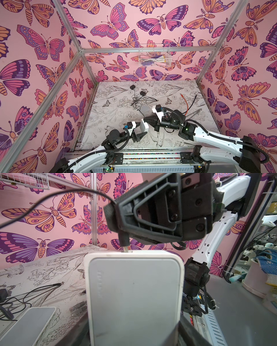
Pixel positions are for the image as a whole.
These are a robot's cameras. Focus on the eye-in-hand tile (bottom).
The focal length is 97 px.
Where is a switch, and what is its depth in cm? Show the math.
Position in the image: (134, 292)
Edge pixels: (86, 298), (181, 298)
Size in the image = 181 − 86 = 95 px
Actual size ≈ 6.9 cm
Depth = focal length × actual size / size in the image = 97 × 6.9 / 95 = 7.0 cm
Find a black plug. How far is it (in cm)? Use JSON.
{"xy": [124, 240], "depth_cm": 7.4}
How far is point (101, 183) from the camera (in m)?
0.751
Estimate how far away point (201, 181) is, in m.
0.096
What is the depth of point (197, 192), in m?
0.096
